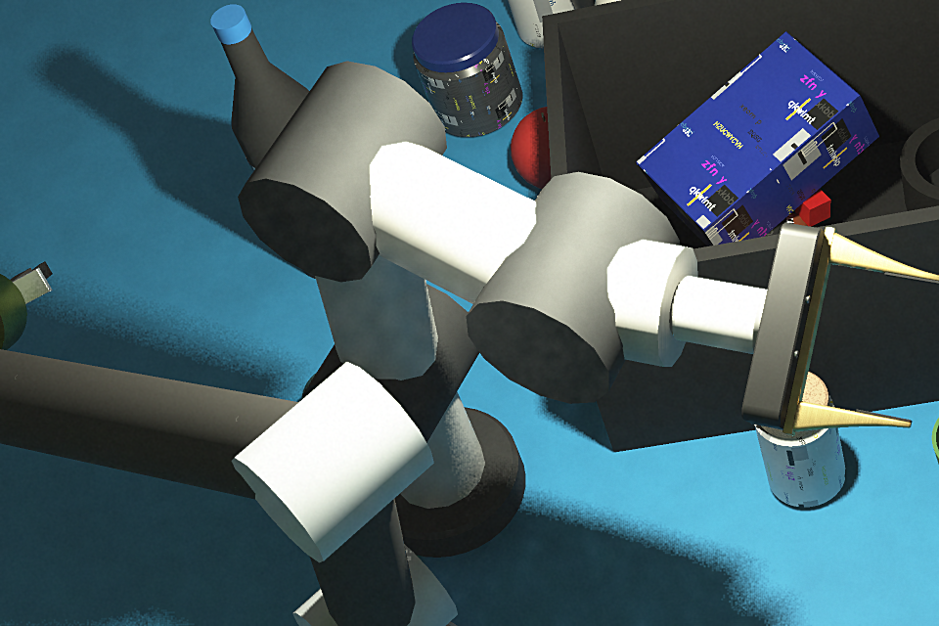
Prompt: What's the camera's distance to the cube seen at 815,208? Roughly is fine.
Response: 5 feet

Prompt: Distance from camera to the point at 489,75: does it exceed 3.8 feet?
Response: yep

Prompt: Quick one: depth of the jar seen at 467,69? Roughly is fine.
Response: 6 feet

Prompt: Determine whether the point at 754,365 or the point at 869,212 is closer to the camera.
Response: the point at 754,365

Prompt: From where this photo was taken, how far away is the box seen at 759,146? Roughly is fine.
Response: 5 feet

Prompt: Estimate the distance between the camera and the point at 496,462. Roughly is fine.
Response: 5 feet

Prompt: Need depth of the point at 497,502 from the camera. Roughly is fine.
Response: 5 feet

Prompt: For this image, determine the depth of the point at 603,411. Roughly is fine.
Response: 5 feet

